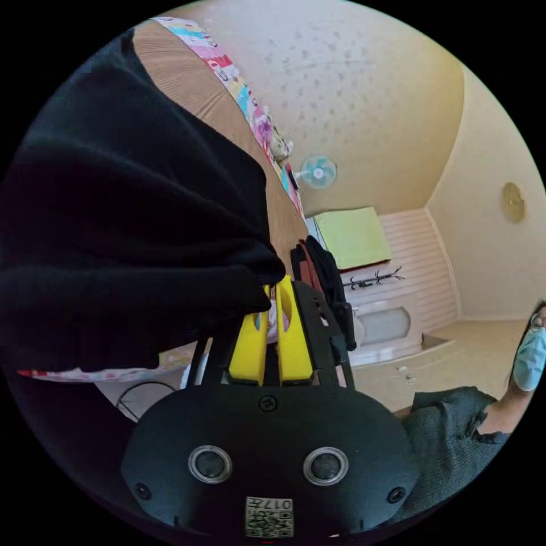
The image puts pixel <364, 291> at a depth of 2.60 metres.
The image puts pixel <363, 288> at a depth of 2.61 metres.
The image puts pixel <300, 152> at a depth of 1.59 metres.
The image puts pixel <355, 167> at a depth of 1.78 metres.
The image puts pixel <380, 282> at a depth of 2.52 metres.
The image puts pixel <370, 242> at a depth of 2.43 metres.
